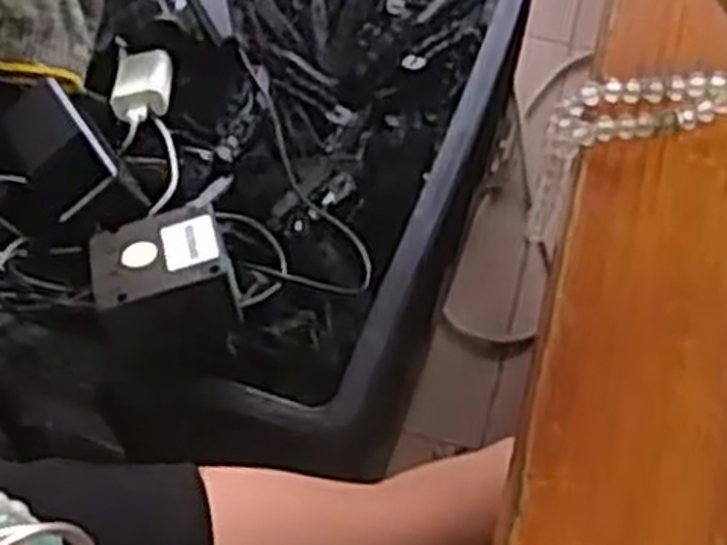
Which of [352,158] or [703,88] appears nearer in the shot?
[703,88]

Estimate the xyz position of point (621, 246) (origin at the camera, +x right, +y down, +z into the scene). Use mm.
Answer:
(81, -8, 358)

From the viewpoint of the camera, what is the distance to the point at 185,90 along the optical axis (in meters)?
0.845

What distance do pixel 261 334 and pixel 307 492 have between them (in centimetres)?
24.4

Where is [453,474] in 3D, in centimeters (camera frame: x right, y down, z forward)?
(4.0, 9.1, 50.8)

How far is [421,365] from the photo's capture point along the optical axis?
100.9 centimetres

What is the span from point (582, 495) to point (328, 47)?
61.8cm

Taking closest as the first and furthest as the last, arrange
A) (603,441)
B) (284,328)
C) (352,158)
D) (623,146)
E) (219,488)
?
(603,441), (623,146), (219,488), (284,328), (352,158)

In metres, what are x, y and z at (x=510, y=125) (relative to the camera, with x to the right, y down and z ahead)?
(0.152, -0.153, 1.179)

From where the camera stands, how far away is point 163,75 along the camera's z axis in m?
0.839

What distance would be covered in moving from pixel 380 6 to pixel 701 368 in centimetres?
61.2

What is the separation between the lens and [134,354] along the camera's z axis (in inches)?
25.59

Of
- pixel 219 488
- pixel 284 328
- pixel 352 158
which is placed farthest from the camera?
pixel 352 158

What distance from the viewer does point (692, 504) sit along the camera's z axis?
312mm

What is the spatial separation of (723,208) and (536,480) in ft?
0.384

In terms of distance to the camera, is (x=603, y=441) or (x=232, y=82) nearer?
(x=603, y=441)

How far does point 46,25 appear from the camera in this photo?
2.646 ft

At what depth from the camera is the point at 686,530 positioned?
308 mm

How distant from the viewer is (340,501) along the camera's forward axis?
48.0 centimetres

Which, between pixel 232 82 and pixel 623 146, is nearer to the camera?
pixel 623 146

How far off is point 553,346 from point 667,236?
56mm

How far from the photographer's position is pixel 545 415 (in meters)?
0.328

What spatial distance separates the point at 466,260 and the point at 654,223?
711mm
